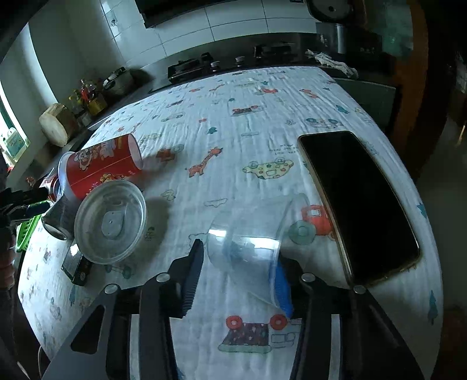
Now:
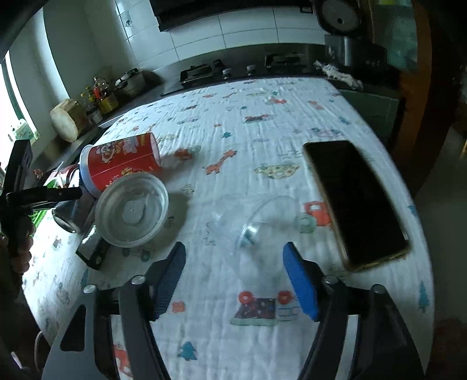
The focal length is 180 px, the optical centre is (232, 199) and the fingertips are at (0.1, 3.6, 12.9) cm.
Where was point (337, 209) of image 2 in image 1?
[338, 212]
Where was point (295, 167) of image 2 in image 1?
[289, 164]
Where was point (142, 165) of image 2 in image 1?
[121, 170]
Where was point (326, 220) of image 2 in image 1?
[326, 228]
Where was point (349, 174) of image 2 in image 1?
[352, 171]
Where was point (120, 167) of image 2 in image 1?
[99, 173]
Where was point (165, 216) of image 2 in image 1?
[144, 227]
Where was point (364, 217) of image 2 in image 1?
[370, 222]
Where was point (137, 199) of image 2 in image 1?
[115, 209]
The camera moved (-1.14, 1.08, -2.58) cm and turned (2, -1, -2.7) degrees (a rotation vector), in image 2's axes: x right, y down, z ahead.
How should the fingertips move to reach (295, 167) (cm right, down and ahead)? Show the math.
In image 1: (289, 164)
Lens distortion: small
With the camera's turn undone = (289, 164) rotated by (-2, 1, 2.7) degrees = (294, 173)
Disparity in y = 173 − 167 = 6 px, too small to triangulate
Estimated depth ≈ 20.0 cm
Right of the camera ≈ 7.3 cm
Down from the camera ≈ -3.7 cm
From the fingertips = (right, down, depth) − fingertips = (7.3, -3.7, 20.0) − (0.1, 3.6, 12.9) = (7.2, -7.3, 7.1) cm
Between the fingers? no
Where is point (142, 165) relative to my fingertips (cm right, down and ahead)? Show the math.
In image 1: (121, 170)
Lens distortion: too large to triangulate
Estimated depth ≈ 22.8 cm
Right of the camera ≈ -12.8 cm
Down from the camera ≈ -4.8 cm
From the fingertips = (right, down, depth) − fingertips = (-12.8, -4.8, 22.8) − (0.1, 3.6, 12.9) = (-12.9, -8.4, 9.9) cm
Between the fingers? no
